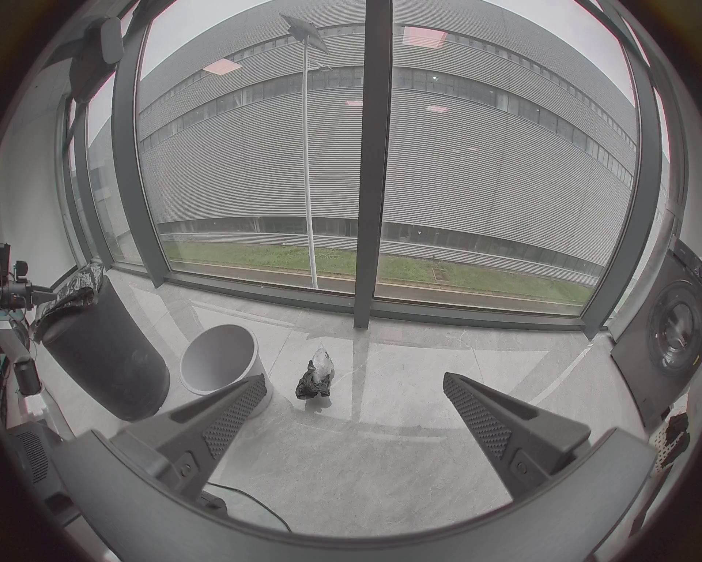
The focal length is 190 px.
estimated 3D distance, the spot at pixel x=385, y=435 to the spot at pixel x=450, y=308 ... 62.9 centimetres.
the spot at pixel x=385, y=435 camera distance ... 45.4 centimetres.
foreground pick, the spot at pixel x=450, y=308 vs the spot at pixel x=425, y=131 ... The spot at pixel x=425, y=131.
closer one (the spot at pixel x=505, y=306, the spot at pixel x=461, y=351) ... The spot at pixel x=461, y=351.
